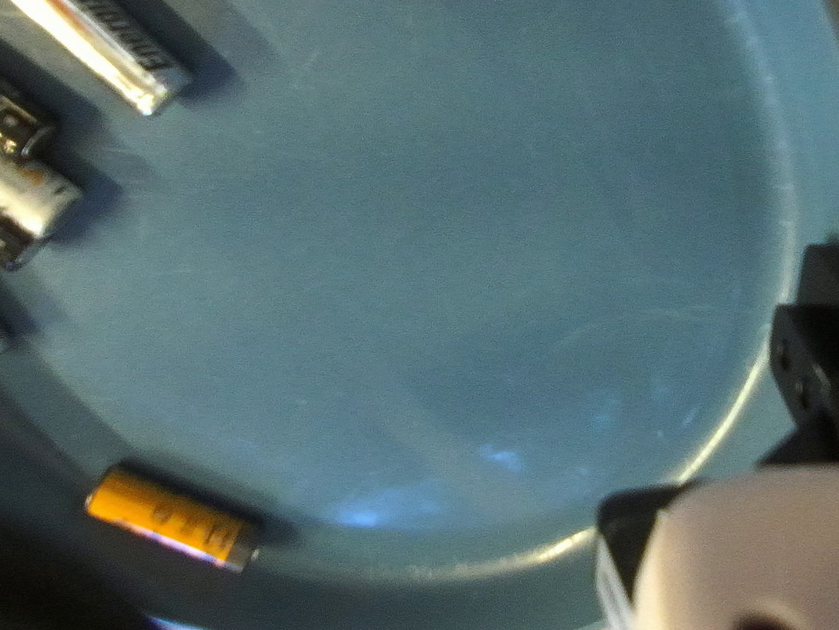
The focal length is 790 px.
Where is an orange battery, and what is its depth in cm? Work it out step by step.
Pixel: (171, 517)
Edge pixels: (95, 488), (250, 549)
Size in pixels = √((250 − 95)² + (549 − 488)²) = 167 px
Physical size ≈ 4.7 cm
Distance from the camera = focal length × physical size / size in pixels = 790 × 4.7 / 167 = 22.2 cm
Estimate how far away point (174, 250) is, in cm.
19.5
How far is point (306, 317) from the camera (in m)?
0.199
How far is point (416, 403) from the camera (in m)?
0.206
